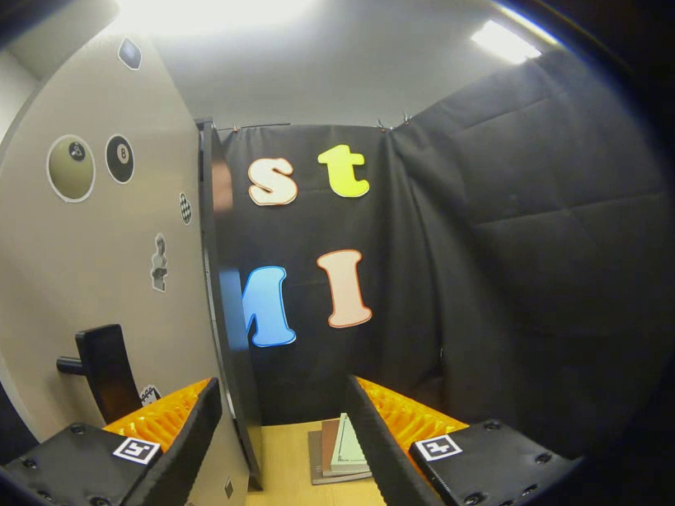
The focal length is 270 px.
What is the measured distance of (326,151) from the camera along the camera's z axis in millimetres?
1049

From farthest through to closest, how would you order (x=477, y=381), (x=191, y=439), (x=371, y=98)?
(x=371, y=98) > (x=477, y=381) > (x=191, y=439)

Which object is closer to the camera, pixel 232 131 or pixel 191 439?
pixel 191 439

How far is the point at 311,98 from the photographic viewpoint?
43.96 inches

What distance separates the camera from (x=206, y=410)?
0.328ft

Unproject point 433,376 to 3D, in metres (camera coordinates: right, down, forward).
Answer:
(0.380, 0.491, 0.827)

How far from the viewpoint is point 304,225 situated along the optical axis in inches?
36.80

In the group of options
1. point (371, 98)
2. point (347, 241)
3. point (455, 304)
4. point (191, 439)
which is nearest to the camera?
point (191, 439)

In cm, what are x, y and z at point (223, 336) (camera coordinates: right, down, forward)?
(-16.4, 14.1, 34.3)

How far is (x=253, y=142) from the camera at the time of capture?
94.2cm

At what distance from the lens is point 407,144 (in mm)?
1109

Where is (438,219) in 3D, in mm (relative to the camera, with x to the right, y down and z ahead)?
(395, -148, 967)

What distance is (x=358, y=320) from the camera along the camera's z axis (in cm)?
91.9

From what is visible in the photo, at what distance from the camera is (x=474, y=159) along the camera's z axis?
0.818 m

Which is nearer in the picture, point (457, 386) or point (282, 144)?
point (457, 386)

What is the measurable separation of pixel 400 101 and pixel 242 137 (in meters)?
0.914

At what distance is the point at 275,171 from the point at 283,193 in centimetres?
11.2

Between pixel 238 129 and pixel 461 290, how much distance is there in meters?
1.097

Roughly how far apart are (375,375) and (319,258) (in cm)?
54.3

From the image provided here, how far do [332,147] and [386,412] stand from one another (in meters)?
1.137

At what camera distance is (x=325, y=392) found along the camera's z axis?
81.3 centimetres

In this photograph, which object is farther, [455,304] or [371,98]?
[371,98]

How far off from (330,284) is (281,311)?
8.13 inches
